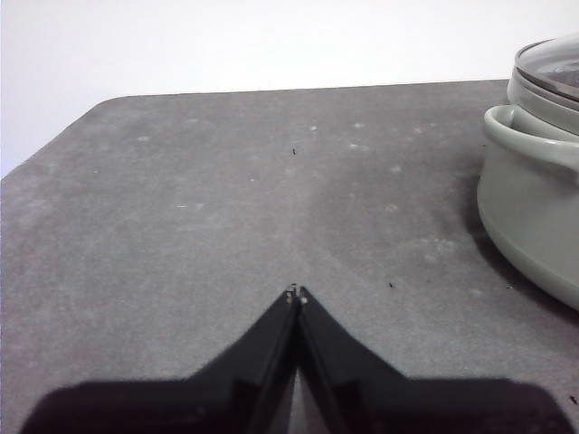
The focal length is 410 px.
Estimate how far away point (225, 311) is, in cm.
28.9
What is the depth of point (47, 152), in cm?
54.9
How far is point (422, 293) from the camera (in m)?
0.297
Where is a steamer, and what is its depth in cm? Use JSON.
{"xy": [534, 217], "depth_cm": 26.0}
